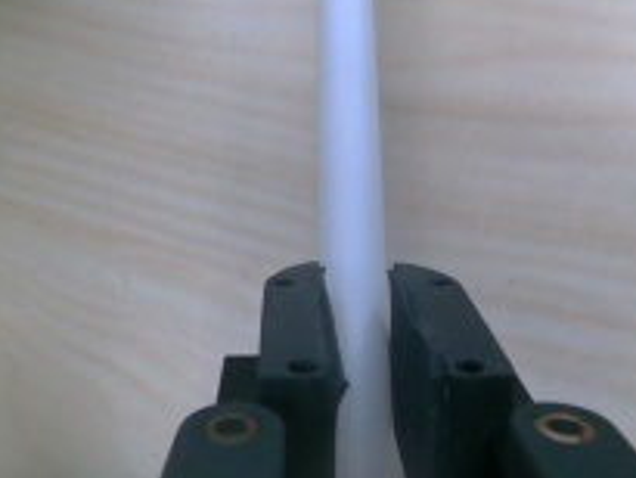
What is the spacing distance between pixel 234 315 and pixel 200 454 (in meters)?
0.081

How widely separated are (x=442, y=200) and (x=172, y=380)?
0.073 metres

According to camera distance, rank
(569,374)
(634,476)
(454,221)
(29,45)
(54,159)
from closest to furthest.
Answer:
(634,476) < (569,374) < (454,221) < (54,159) < (29,45)

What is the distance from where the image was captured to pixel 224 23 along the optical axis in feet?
0.649

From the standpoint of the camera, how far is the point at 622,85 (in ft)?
0.556

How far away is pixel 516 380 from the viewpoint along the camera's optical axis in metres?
0.076

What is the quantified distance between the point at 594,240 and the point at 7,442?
13.2 centimetres

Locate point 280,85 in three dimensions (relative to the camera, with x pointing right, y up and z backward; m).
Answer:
(-0.010, 0.041, -0.182)

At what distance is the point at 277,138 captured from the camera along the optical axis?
0.567 ft

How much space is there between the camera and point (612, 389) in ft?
0.424

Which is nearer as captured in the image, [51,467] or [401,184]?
[51,467]

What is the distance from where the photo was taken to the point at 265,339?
0.087m

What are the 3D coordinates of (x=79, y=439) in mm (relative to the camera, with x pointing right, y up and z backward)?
(-49, -41, -135)

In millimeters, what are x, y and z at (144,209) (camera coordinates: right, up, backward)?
(-43, 7, -165)

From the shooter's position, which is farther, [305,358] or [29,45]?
[29,45]

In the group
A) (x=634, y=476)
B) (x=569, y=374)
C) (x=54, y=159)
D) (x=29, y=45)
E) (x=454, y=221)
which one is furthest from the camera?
(x=29, y=45)

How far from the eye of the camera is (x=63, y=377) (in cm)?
14.3

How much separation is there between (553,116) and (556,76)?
1.3cm

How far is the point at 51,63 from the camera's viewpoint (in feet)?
0.650

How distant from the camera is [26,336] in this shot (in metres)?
0.149

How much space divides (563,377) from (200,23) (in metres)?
0.140

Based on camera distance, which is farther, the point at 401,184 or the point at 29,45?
the point at 29,45

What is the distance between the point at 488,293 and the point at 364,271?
0.039 m
